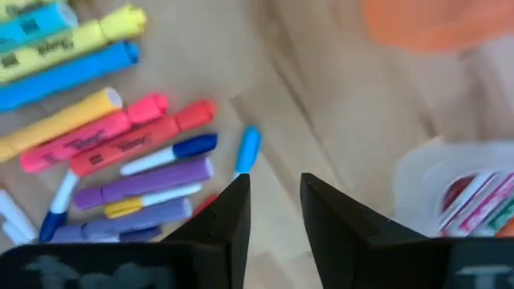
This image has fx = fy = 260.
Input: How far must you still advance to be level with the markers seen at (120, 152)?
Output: about 3.5 in
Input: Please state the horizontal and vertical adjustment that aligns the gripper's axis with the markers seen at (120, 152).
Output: left 4.5 in, then down 0.8 in
